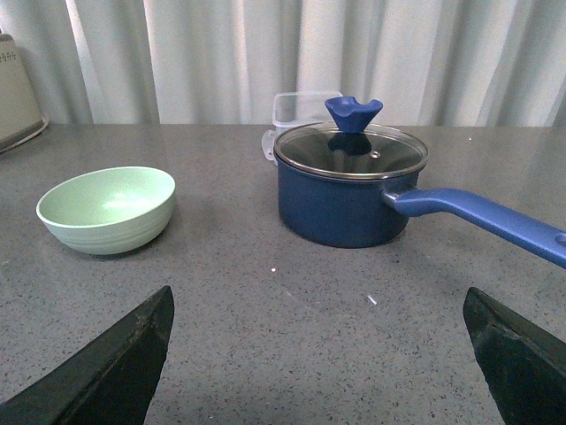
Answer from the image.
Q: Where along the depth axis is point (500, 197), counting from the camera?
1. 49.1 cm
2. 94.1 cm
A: 1
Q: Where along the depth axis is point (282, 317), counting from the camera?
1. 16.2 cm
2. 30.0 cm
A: 2
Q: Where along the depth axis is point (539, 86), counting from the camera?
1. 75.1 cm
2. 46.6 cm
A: 1
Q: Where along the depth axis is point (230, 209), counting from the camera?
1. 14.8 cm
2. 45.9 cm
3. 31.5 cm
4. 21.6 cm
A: 2
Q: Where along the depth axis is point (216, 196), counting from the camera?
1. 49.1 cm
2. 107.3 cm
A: 1
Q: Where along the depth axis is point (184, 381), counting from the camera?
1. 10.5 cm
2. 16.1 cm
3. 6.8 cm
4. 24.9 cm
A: 4
